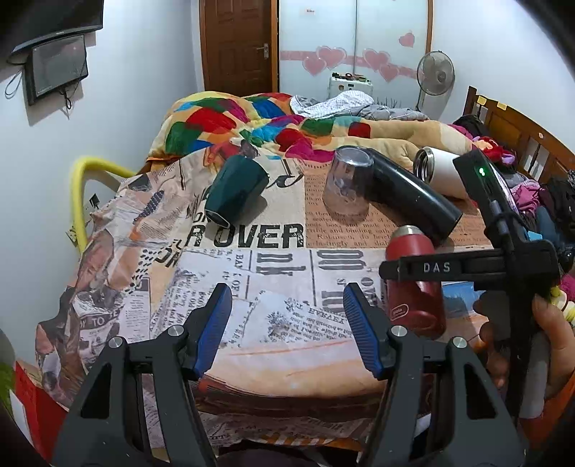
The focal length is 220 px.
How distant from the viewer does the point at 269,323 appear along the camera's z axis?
0.214 metres

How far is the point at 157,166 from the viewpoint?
2.274ft

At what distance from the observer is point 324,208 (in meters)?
0.330

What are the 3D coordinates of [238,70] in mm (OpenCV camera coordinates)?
(-611, -1961, 2129)

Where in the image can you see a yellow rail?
(81,194)

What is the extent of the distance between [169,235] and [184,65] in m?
2.497

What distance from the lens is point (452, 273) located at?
0.121 meters

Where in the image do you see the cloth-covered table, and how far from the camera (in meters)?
(234,359), 0.187 meters

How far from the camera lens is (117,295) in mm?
294

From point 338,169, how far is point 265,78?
104.16 inches

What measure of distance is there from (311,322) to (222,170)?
229 millimetres

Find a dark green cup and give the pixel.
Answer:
(235, 189)

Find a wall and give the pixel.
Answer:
(107,107)

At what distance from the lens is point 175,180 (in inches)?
23.13

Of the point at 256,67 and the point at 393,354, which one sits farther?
the point at 256,67

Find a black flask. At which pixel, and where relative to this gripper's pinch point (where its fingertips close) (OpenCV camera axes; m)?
[413,194], offset (0.178, -0.088, 0.146)

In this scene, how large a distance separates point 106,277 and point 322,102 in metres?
1.099

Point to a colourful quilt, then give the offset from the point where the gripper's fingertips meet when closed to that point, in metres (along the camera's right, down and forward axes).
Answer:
(251,121), offset (-0.154, -0.491, 0.702)

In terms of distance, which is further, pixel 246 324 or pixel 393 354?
pixel 246 324

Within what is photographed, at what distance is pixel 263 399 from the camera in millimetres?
169

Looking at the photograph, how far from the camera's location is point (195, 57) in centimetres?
193.3

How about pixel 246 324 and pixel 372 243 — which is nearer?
pixel 246 324

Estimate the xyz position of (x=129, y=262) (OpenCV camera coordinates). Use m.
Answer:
(-0.309, 0.059, 0.345)
